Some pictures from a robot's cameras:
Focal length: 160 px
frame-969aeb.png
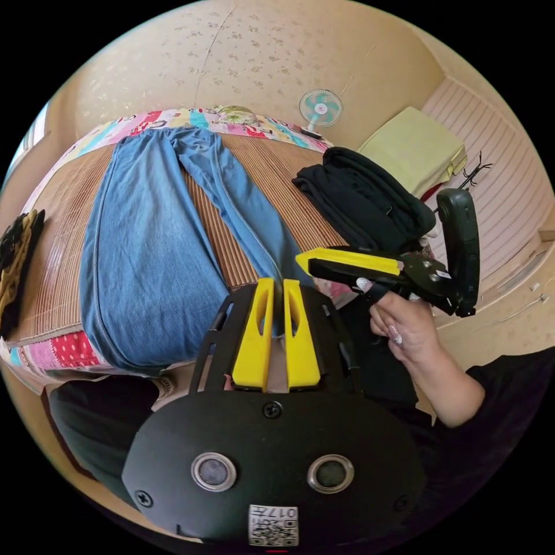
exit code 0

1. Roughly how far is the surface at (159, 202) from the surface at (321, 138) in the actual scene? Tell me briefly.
I'd say 1522 millimetres.
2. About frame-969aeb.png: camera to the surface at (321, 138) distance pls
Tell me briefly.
Approximately 1085 millimetres.
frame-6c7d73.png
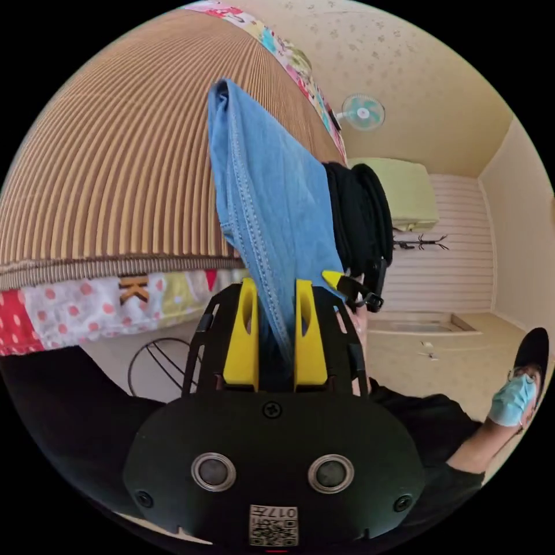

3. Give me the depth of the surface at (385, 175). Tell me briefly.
Depth: 1527 millimetres.
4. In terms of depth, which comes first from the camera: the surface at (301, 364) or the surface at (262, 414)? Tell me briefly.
The surface at (262, 414) is closer.
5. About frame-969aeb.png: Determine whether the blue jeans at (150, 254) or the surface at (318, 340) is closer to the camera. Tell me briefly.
The surface at (318, 340) is nearer.
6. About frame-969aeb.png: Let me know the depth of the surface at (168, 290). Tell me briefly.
Its depth is about 196 millimetres.
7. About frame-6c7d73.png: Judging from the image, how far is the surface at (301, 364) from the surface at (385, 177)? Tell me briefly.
approx 2391 millimetres
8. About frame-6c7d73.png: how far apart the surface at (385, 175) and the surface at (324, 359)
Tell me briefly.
Estimated: 2402 millimetres.
